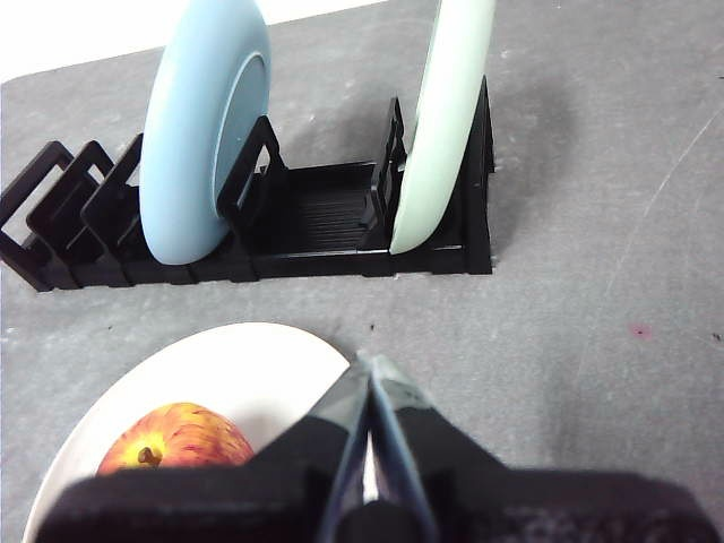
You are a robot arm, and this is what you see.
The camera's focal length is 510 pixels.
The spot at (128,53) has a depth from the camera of 806 mm.
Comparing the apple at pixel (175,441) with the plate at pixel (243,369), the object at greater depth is the plate.
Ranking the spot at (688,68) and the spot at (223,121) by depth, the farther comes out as the spot at (688,68).
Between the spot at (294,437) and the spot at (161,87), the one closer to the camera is the spot at (294,437).
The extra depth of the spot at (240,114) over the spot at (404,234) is 66 mm.
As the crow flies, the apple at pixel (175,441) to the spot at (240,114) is 218 mm.
